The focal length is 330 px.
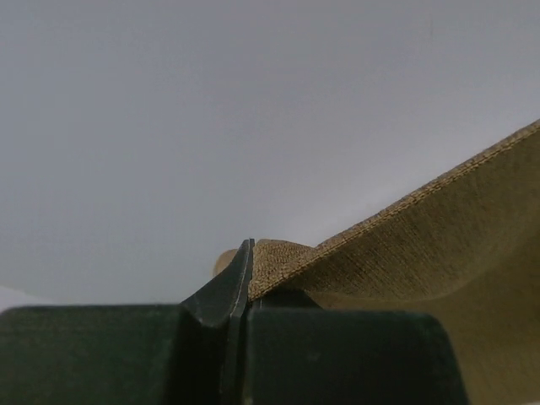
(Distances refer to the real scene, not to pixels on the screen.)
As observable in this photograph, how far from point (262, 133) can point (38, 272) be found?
38.2 centimetres

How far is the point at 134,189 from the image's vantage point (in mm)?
411

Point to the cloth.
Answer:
(422,236)

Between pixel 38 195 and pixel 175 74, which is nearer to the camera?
pixel 175 74

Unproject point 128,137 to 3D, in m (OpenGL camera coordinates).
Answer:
(-0.156, 0.076, -0.358)

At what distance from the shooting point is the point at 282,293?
0.09 m

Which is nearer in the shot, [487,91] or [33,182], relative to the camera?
[33,182]

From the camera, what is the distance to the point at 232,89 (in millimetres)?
349

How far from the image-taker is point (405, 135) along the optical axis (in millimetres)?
467

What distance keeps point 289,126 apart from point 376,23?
0.468ft

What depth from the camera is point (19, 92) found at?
298mm

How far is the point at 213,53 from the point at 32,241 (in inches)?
13.46

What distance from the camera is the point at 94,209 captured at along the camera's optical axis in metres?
0.42

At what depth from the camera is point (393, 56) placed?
370 mm

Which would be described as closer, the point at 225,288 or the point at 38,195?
the point at 225,288

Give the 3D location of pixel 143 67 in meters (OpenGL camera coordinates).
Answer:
(-0.122, 0.131, -0.311)

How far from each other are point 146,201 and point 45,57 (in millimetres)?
193

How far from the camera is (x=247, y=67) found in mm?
337
